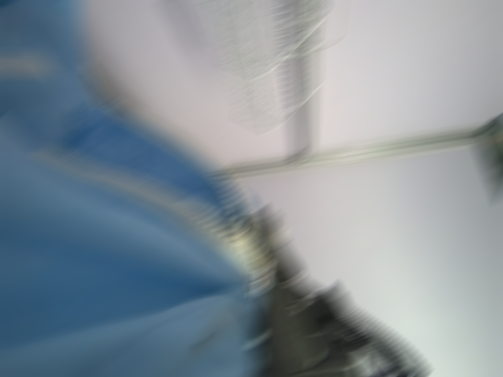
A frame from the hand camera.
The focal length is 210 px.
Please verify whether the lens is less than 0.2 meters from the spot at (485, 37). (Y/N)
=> N
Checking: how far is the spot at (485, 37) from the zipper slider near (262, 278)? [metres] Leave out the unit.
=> 0.618
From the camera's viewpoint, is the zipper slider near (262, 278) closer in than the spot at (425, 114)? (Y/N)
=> Y
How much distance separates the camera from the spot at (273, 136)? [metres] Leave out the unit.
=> 0.664
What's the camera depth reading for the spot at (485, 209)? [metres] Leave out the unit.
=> 0.635
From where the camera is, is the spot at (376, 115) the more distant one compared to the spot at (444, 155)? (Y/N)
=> N
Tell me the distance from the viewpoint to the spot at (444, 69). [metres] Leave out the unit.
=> 0.461
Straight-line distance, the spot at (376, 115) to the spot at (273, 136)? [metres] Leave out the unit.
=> 0.289
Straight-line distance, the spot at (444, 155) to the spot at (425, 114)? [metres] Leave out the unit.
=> 0.196
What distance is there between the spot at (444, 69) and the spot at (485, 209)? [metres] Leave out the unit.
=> 0.445
